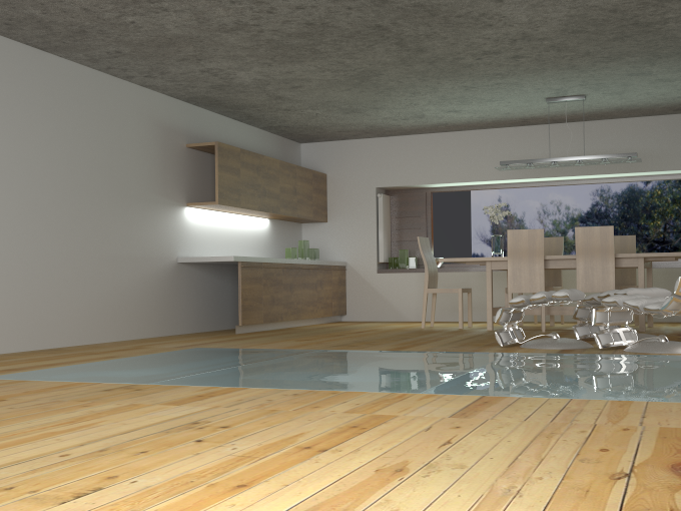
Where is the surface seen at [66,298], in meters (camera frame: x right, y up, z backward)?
(-2.32, -0.36, -7.47)

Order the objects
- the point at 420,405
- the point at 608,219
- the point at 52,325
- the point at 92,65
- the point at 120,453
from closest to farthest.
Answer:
the point at 120,453
the point at 420,405
the point at 52,325
the point at 92,65
the point at 608,219

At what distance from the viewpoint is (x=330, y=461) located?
2473 millimetres

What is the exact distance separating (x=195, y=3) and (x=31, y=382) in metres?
2.90

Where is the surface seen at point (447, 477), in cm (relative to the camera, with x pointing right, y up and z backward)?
(27, -57, -225)

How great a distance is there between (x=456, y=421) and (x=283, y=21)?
4.23 m

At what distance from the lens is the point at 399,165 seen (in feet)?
38.6

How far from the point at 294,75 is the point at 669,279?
17.2 ft

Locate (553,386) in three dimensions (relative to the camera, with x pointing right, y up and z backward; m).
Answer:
(1.01, -0.62, -4.20)

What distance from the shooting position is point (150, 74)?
8168 millimetres

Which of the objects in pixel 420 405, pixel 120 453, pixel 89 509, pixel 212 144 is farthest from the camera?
pixel 212 144

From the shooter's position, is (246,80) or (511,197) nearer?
(246,80)

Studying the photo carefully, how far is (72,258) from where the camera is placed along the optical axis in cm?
756

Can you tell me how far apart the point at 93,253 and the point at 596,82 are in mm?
5101

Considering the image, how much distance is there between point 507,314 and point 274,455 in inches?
174

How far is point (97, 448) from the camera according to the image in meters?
2.71

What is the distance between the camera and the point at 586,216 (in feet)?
37.2

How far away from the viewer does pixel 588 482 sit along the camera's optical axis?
2183mm

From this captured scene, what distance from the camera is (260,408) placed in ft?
11.7

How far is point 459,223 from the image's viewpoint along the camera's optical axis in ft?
39.1

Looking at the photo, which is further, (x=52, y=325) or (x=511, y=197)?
(x=511, y=197)

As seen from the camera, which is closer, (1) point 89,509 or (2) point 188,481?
(1) point 89,509

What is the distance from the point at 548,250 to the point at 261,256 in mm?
3463
